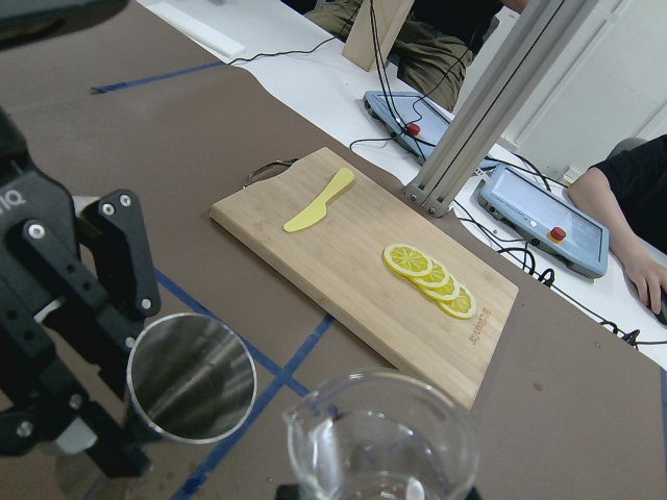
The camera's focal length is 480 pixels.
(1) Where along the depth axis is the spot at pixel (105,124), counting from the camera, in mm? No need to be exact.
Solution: 556
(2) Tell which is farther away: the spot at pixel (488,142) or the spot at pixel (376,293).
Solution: spot at pixel (488,142)
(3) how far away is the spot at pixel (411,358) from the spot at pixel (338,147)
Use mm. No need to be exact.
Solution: 374
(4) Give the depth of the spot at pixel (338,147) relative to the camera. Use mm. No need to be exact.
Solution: 726
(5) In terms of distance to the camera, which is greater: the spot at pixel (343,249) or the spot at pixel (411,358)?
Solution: spot at pixel (343,249)
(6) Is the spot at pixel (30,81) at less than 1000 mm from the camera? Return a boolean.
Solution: true
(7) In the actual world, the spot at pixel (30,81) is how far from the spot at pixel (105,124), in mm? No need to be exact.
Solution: 101
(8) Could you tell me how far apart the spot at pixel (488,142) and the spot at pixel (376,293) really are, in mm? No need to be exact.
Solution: 260
